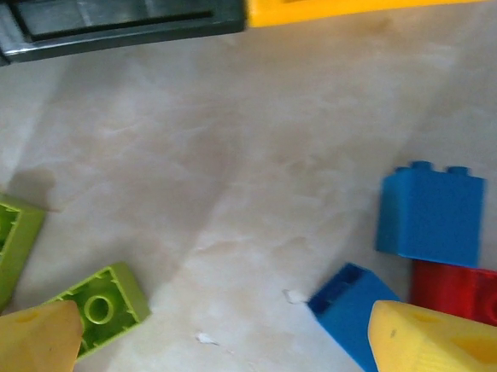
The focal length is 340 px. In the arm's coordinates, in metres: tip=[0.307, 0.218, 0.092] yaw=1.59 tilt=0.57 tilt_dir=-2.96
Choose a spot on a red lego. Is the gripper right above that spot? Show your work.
Red lego: at (464, 292)
Going straight down, the gripper lands at: (241, 276)
Error right in the picture ≈ 0.100 m
Error up in the picture ≈ -0.004 m
Picture right, in the arm's axes = (cos(yaw), sin(yaw)) = (cos(1.59), sin(1.59)) = (-0.019, 1.000)
Picture up, in the arm's axes = (-sin(yaw), cos(yaw)) = (-1.000, -0.019)
Move = error right × picture right + error up × picture up = 0.100 × (-0.019, 1.000) + (-0.004) × (-1.000, -0.019) = (0.002, 0.100) m
Target = tip + move = (0.307, 0.218) + (0.002, 0.100) = (0.309, 0.318) m
Length of the move = √(0.002² + 0.100²) = 0.100 m
Lined up (within 0.02 m)? 0.100 ≥ 0.02, so no
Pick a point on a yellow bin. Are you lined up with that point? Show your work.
Yellow bin: at (276, 3)
Going straight down, the gripper lands at: (241, 276)
Error right in the picture ≈ 0.019 m
Error up in the picture ≈ 0.126 m
Picture right, in the arm's axes = (cos(yaw), sin(yaw)) = (cos(1.59), sin(1.59)) = (-0.019, 1.000)
Picture up, in the arm's axes = (-sin(yaw), cos(yaw)) = (-1.000, -0.019)
Move = error right × picture right + error up × picture up = 0.019 × (-0.019, 1.000) + 0.126 × (-1.000, -0.019) = (-0.126, 0.017) m
Target = tip + move = (0.307, 0.218) + (-0.126, 0.017) = (0.181, 0.235) m
Length of the move = √((-0.126)² + 0.017²) = 0.127 m
Lined up (within 0.02 m)? 0.127 ≥ 0.02, so no
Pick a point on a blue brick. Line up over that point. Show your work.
Blue brick: at (429, 208)
Going straight down, the gripper lands at: (241, 276)
Error right in the picture ≈ 0.083 m
Error up in the picture ≈ 0.033 m
Picture right, in the arm's axes = (cos(yaw), sin(yaw)) = (cos(1.59), sin(1.59)) = (-0.019, 1.000)
Picture up, in the arm's axes = (-sin(yaw), cos(yaw)) = (-1.000, -0.019)
Move = error right × picture right + error up × picture up = 0.083 × (-0.019, 1.000) + 0.033 × (-1.000, -0.019) = (-0.035, 0.082) m
Target = tip + move = (0.307, 0.218) + (-0.035, 0.082) = (0.272, 0.300) m
Length of the move = √((-0.035)² + 0.082²) = 0.089 m
Lined up already (within 0.02 m)? 0.089 ≥ 0.02, so no
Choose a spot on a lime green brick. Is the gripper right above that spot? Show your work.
Lime green brick: at (110, 300)
Going straight down, the gripper lands at: (241, 276)
Error right in the picture ≈ -0.061 m
Error up in the picture ≈ -0.009 m
Picture right, in the arm's axes = (cos(yaw), sin(yaw)) = (cos(1.59), sin(1.59)) = (-0.019, 1.000)
Picture up, in the arm's axes = (-sin(yaw), cos(yaw)) = (-1.000, -0.019)
Move = error right × picture right + error up × picture up = -0.061 × (-0.019, 1.000) + (-0.009) × (-1.000, -0.019) = (0.010, -0.061) m
Target = tip + move = (0.307, 0.218) + (0.010, -0.061) = (0.317, 0.157) m
Length of the move = √(0.010² + (-0.061)²) = 0.062 m
Lined up (within 0.02 m)? 0.062 ≥ 0.02, so no
